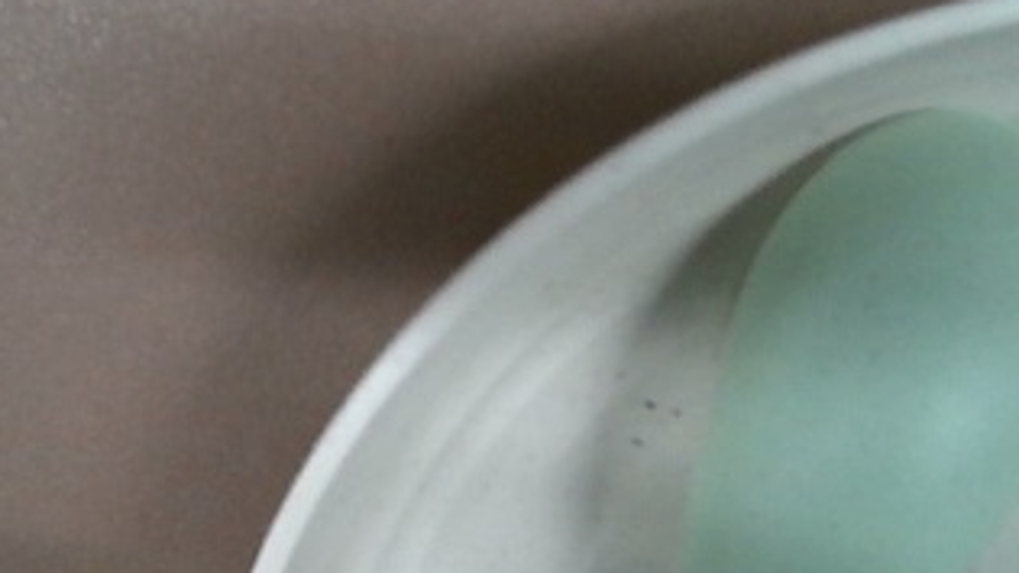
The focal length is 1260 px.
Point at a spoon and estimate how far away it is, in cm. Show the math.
Pixel: (910, 315)
Edges: (696, 475), (965, 566)
Apparent size = sqrt((965 - 696)^2 + (566 - 475)^2) = 284 px
Physical size ≈ 3.1 cm
Depth = focal length * physical size / apparent size = 1260 * 3.1 / 284 = 13.8 cm
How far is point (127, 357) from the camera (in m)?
0.152
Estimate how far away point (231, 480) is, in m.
0.154
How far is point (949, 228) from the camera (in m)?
0.128
